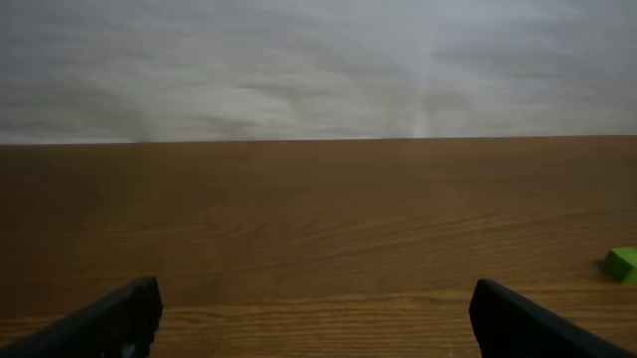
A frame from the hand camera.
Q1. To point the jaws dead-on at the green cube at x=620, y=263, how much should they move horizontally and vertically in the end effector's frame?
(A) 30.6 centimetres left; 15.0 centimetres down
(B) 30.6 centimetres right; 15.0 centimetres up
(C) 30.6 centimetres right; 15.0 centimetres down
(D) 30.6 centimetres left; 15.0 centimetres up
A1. C

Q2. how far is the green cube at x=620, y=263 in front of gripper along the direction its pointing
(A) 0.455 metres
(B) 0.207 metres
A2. B

